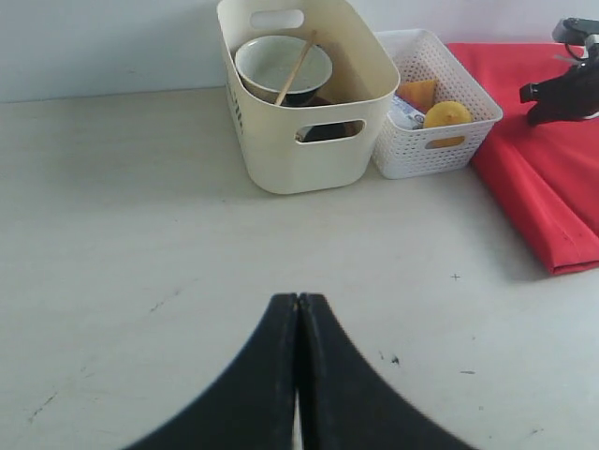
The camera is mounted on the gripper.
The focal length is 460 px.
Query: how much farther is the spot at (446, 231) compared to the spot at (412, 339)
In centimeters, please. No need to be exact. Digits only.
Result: 9
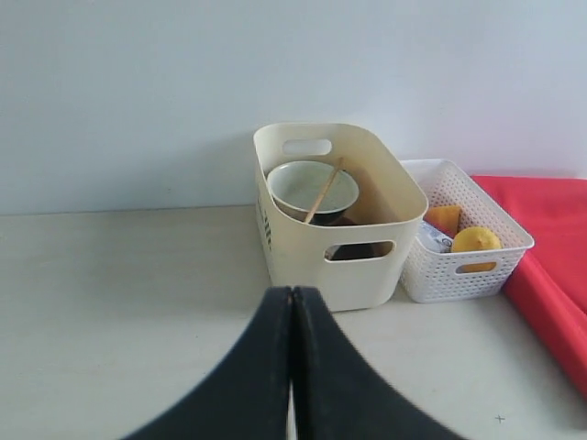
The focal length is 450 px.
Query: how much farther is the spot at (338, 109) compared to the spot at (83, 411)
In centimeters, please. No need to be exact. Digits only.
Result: 23
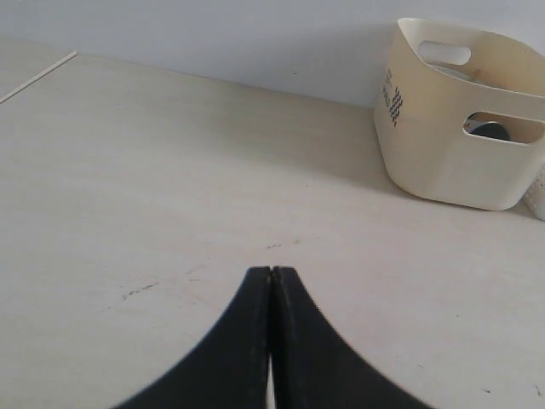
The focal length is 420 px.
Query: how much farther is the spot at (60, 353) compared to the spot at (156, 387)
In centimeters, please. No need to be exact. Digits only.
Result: 21
